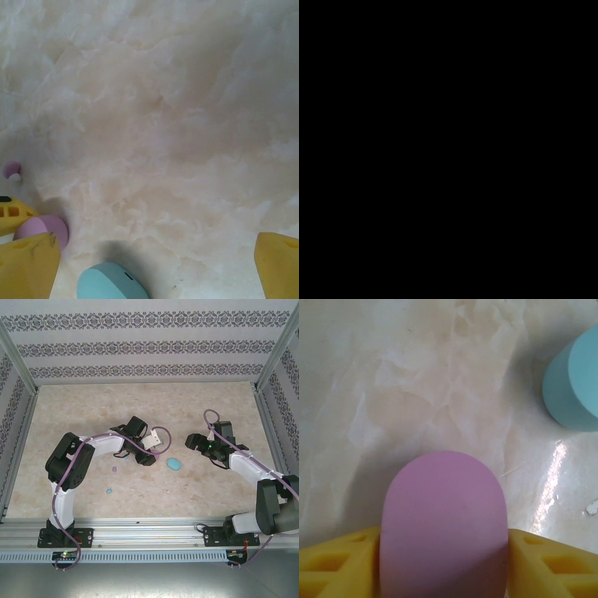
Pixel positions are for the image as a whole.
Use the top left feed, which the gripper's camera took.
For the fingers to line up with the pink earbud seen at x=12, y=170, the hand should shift 16.1 cm left.
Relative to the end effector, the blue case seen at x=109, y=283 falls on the left.
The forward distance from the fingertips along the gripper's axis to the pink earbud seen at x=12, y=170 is 17.0 cm.
